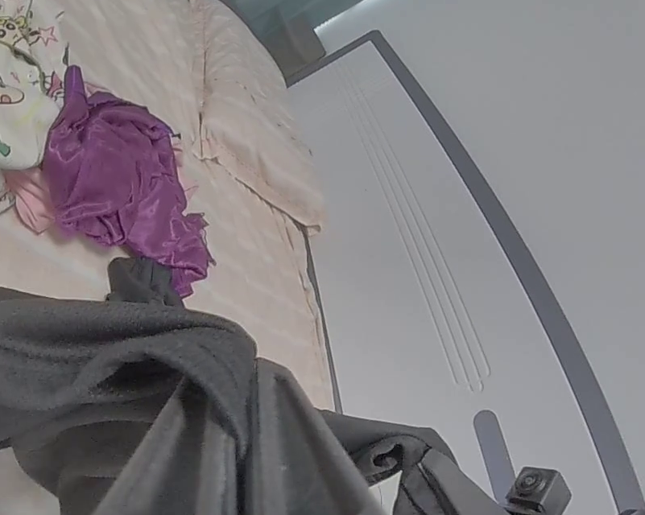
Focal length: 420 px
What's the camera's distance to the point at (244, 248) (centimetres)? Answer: around 77 centimetres
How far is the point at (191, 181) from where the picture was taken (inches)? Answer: around 24 inches
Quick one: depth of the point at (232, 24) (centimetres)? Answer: around 102 centimetres
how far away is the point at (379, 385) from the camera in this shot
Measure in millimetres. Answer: around 800 millimetres
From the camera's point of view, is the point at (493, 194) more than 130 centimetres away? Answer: no
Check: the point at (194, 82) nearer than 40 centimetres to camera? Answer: no
